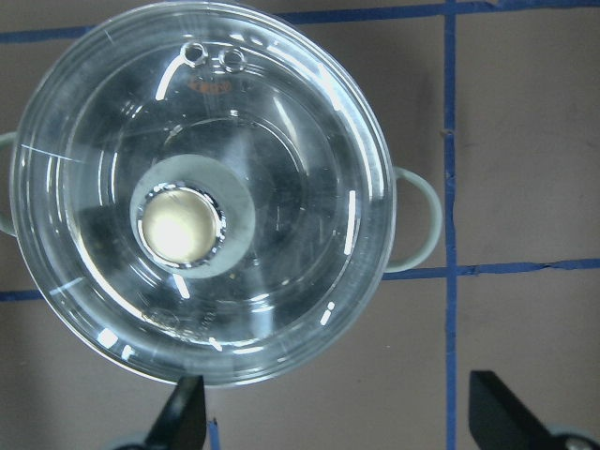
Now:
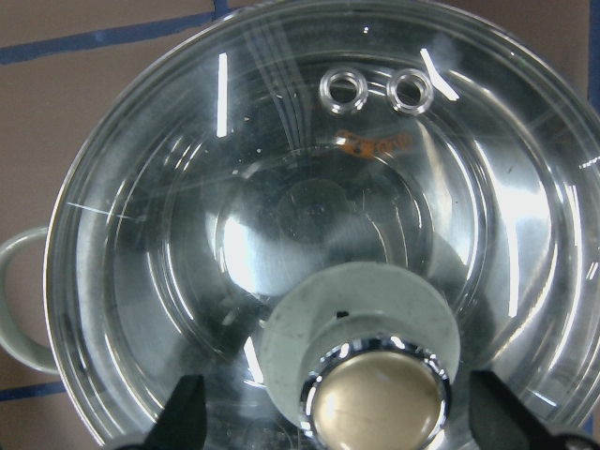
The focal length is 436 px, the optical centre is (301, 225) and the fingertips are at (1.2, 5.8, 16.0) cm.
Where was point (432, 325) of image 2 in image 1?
[236, 199]
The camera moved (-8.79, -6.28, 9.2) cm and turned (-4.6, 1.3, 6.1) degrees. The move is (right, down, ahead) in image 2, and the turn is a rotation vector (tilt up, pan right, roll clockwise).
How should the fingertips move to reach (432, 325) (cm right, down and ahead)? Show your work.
Same point in image 1: (236, 199)
Lens distortion: small
With the camera's turn undone = (236, 199) rotated by (4.6, -1.3, -6.1) degrees = (221, 171)
Disparity in x = 221 - 432 = -211 px
Pixels from centre = 221 - 301 = -80 px
Depth = (focal length · move right - pixels from centre · move ahead) / disparity = (436 · (-8.79) - (-80) · 9.2) / (-211) = (-3832.44 - (-736)) / (-211) = -3096.44 / (-211) = 14.7 cm
Right of the camera = (x - centre x) · depth / focal length = (432 - 301) · 14.7 / 436 = 4.4 cm
Down from the camera = (y - centre y) · depth / focal length = (325 - 225) · 14.7 / 436 = 3.4 cm
From the fingertips = (right, down, depth) - fingertips = (4.4, 3.4, 14.7) - (1.2, 5.8, 16.0) = (3.2, -2.4, -1.3) cm
Between the fingers? no
